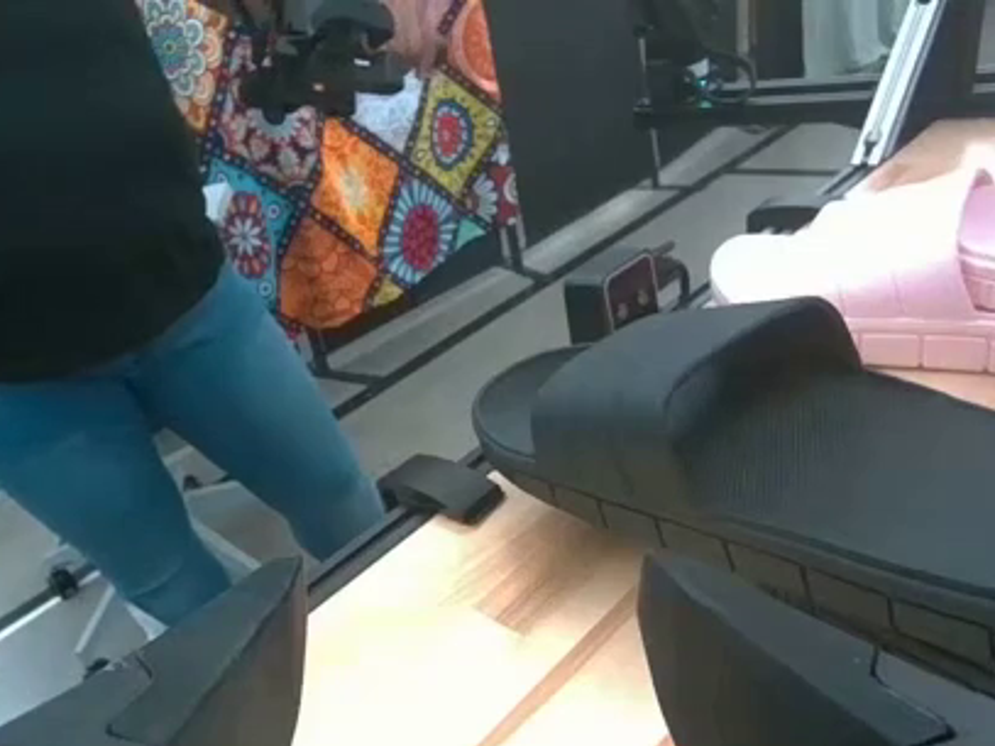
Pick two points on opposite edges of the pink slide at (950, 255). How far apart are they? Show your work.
True size ≈ 9.0 cm
Edge pixels: (942, 368), (957, 175)
Apparent size = √((957 - 942)² + (368 - 175)²) = 194 px
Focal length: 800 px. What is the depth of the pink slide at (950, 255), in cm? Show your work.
Distance = focal length · true size / apparent size = 800 · 9.0 / 194 = 37.1 cm
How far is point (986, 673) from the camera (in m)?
0.20
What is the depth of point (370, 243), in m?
2.39
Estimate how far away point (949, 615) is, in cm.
19.7
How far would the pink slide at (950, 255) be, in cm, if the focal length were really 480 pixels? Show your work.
Distance = focal length · true size / apparent size = 480 · 9.0 / 194 = 22.3 cm
